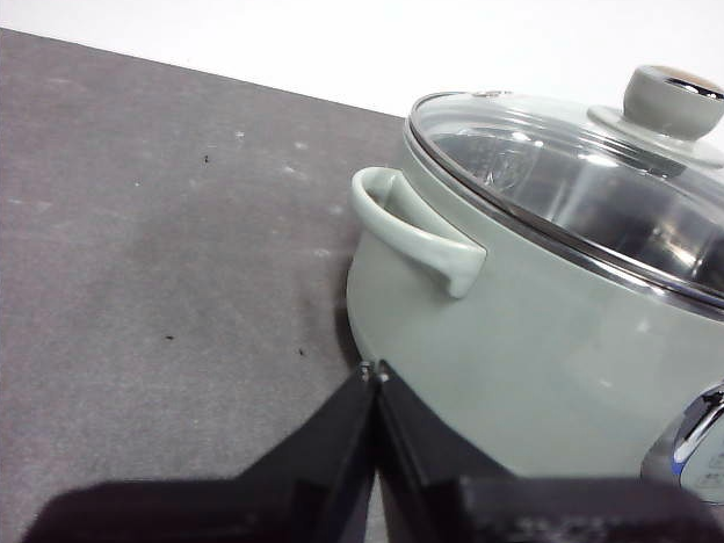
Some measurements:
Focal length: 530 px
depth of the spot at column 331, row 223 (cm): 45
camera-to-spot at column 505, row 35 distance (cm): 75
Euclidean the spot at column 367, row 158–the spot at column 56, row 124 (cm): 30
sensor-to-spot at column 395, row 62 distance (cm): 75
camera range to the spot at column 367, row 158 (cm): 60
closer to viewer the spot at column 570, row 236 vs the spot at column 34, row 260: spot at column 570, row 236
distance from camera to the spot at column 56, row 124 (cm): 47
